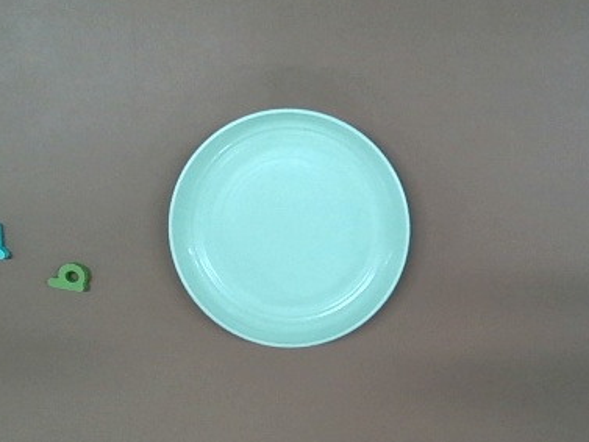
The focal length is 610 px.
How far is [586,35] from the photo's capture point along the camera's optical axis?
0.490 metres

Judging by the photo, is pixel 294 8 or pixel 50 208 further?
pixel 50 208

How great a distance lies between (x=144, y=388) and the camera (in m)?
0.556

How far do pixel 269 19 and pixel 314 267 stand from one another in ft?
0.685

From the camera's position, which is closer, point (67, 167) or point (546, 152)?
point (546, 152)

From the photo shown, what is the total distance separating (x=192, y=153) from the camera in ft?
1.637

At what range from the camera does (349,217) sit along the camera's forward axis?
0.516 metres

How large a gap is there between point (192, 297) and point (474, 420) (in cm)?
27.8

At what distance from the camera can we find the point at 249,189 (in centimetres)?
51.9

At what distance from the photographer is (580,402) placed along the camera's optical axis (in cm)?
52.6

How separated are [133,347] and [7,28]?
29.0 centimetres

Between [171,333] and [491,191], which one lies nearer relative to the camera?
[491,191]

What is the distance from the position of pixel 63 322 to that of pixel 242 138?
9.31 inches

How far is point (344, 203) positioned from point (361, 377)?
15.9 cm

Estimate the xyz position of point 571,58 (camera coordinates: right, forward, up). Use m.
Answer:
(0.227, 0.493, 0.133)

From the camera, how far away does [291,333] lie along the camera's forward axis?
523mm

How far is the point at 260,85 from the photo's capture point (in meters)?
0.515

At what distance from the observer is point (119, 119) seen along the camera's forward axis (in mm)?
528

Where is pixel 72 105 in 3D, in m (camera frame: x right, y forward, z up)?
(-0.187, 0.529, 0.097)

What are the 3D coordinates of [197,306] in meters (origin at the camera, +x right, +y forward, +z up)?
(-0.086, 0.543, -0.078)

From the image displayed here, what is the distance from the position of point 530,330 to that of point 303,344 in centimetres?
20.2
